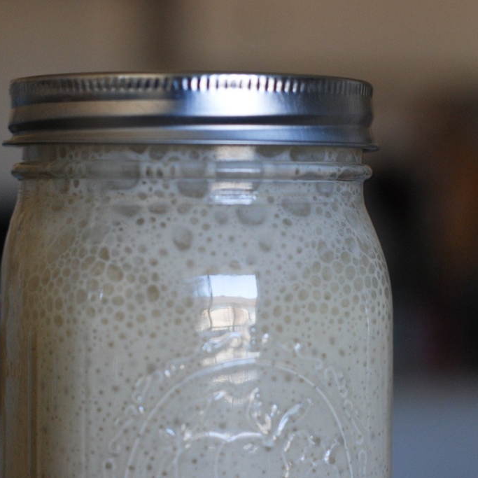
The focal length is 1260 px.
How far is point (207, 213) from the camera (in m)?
0.309
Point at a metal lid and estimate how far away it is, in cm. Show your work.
Pixel: (191, 110)
Opposite edges: (13, 108), (371, 113)
Apparent size = sqrt((371 - 13)^2 + (113 - 108)^2) = 358 px
Physical size ≈ 8.7 cm
Distance from the camera = focal length * physical size / apparent size = 1260 * 8.7 / 358 = 30.6 cm
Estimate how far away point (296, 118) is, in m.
0.308
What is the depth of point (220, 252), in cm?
30.4
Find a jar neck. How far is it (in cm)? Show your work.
Pixel: (194, 163)
Opposite edges: (19, 163), (369, 169)
Apparent size = sqrt((369 - 19)^2 + (169 - 163)^2) = 350 px
Physical size ≈ 8.7 cm
Distance from the camera = focal length * physical size / apparent size = 1260 * 8.7 / 350 = 31.3 cm
